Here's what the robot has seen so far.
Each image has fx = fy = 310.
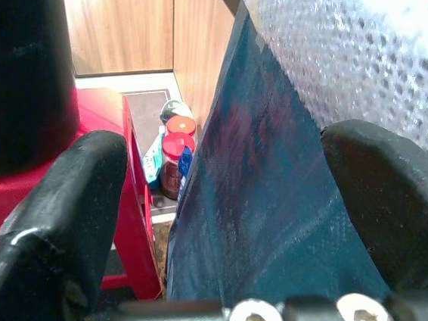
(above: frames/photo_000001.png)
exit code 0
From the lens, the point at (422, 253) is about 6.3 centimeters away.
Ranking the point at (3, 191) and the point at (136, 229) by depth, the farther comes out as the point at (136, 229).
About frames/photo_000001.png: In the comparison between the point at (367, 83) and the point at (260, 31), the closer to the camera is the point at (367, 83).
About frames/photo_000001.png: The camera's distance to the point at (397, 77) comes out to 11.0 centimeters.
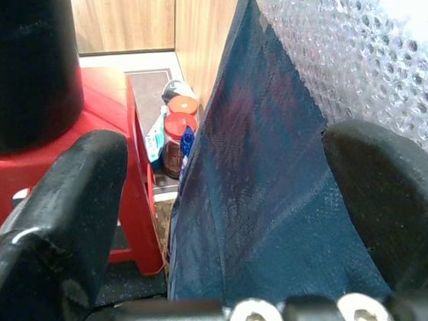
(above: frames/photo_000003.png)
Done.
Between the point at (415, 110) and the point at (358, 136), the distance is 4.1 centimeters.
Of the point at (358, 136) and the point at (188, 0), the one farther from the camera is the point at (188, 0).
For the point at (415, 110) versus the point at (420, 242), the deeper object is the point at (415, 110).
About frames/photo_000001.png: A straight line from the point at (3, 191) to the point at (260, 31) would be 39.2 centimeters long.
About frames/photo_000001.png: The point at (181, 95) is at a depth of 126.9 centimeters.
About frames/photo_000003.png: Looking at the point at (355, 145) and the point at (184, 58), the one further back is the point at (184, 58).
